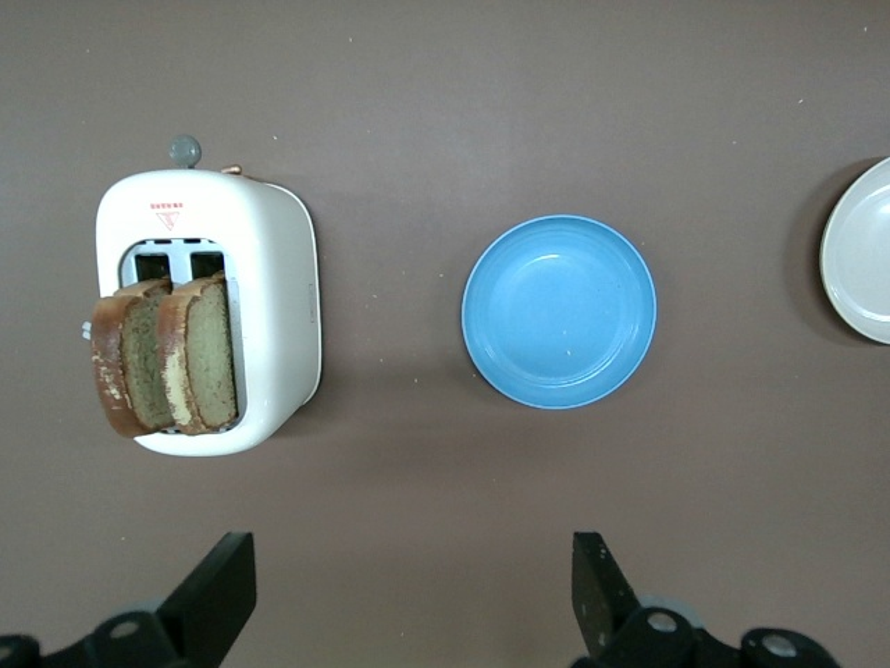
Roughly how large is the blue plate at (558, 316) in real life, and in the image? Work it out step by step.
Real size: about 19.8 cm
Edges: (462, 311), (655, 311)
Apparent size = 655 - 462 = 193 px
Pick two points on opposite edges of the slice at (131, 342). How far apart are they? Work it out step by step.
Real size: about 10.5 cm
Edges: (130, 285), (133, 436)
Apparent size = sqrt((133 - 130)^2 + (436 - 285)^2) = 151 px
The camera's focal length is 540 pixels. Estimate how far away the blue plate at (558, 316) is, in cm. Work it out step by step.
Depth = focal length * real size / apparent size = 540 * 19.8 / 193 = 55.4 cm
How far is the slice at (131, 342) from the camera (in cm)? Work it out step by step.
Depth = focal length * real size / apparent size = 540 * 10.5 / 151 = 37.5 cm
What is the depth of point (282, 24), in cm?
52.1
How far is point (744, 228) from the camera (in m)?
0.56
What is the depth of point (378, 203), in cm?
55.0
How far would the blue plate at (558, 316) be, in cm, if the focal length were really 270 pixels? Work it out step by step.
Depth = focal length * real size / apparent size = 270 * 19.8 / 193 = 27.7 cm
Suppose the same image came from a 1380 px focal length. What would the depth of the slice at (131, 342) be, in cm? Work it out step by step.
Depth = focal length * real size / apparent size = 1380 * 10.5 / 151 = 96.0 cm
